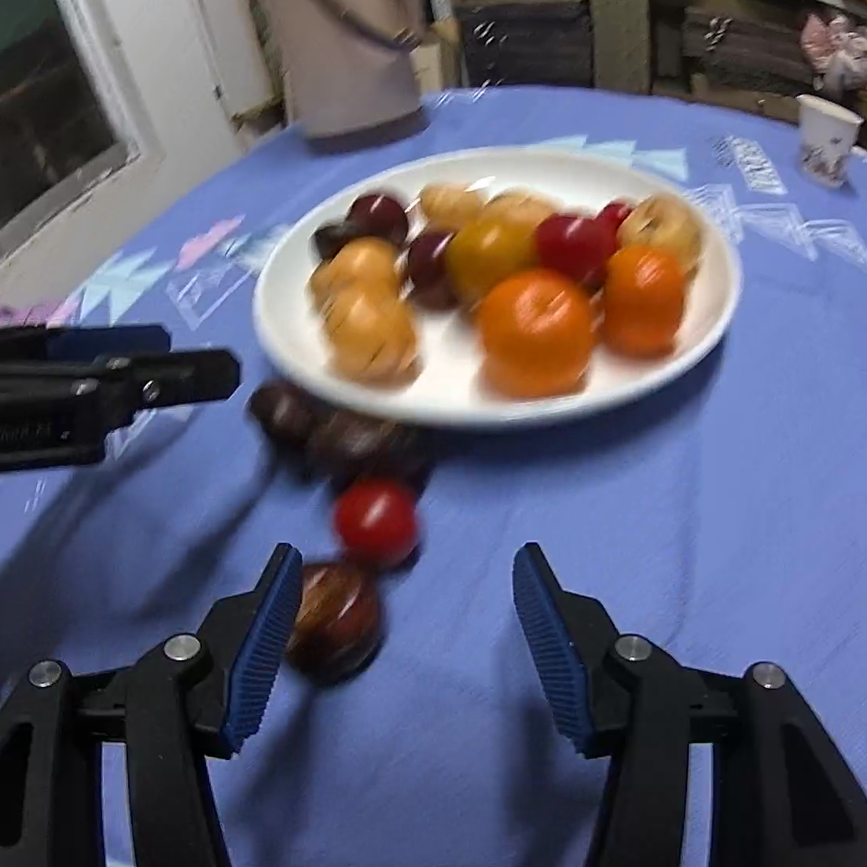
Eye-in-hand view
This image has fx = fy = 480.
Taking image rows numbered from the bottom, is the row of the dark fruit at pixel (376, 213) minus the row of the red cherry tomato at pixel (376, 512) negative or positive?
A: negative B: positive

B

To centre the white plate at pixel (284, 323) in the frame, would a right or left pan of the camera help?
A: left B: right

A

